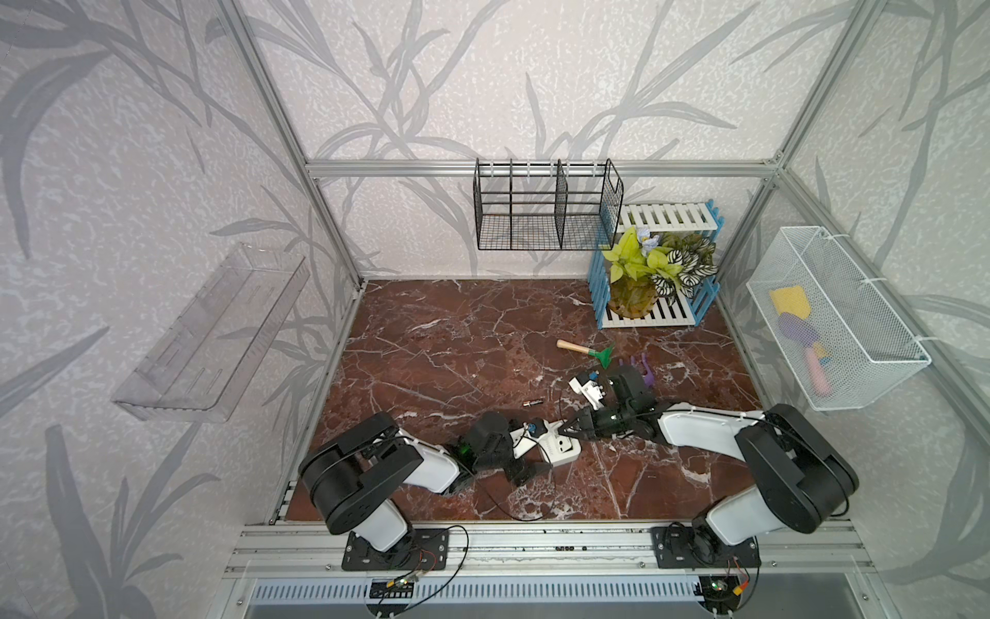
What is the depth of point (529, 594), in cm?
70.6
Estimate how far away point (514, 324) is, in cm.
112.2
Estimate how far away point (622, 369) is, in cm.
76.8
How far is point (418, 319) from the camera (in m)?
1.134
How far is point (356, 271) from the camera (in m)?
1.231
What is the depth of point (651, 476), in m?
0.842
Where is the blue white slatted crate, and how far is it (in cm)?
(687, 308), 113.4 cm
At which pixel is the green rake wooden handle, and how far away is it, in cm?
(604, 355), 104.5 cm
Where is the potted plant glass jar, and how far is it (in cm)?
(649, 269), 91.7 cm
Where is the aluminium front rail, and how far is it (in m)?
(477, 549), 0.766 m
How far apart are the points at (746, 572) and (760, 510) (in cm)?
30.8
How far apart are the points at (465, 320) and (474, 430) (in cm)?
47.9
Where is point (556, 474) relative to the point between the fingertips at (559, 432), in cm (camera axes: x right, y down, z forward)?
-0.7, 9.3, -0.3
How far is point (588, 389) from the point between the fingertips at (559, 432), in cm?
11.7
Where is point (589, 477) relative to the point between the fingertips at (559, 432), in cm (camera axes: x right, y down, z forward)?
6.7, 9.8, -0.7
